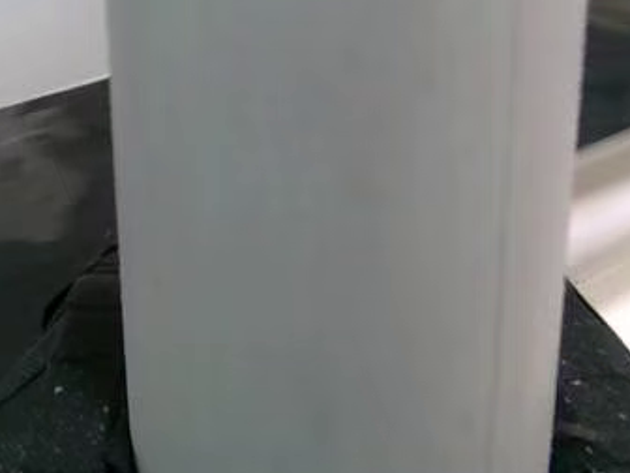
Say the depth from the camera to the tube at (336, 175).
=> Roughly 5.3 cm.
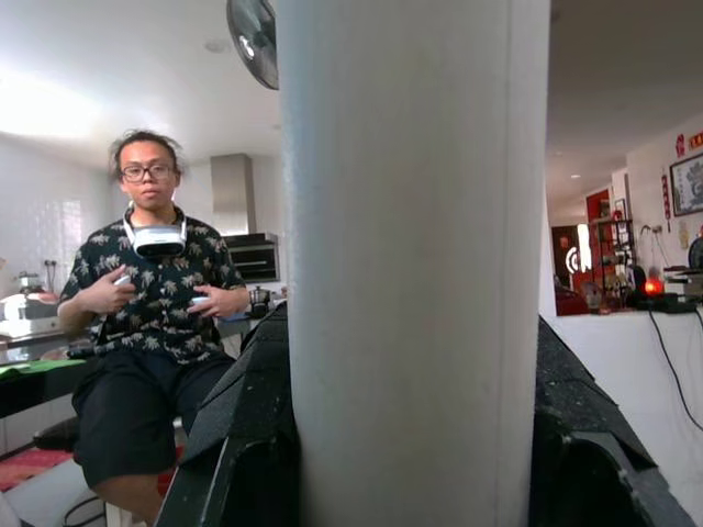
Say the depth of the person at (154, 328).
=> Roughly 134.3 cm.
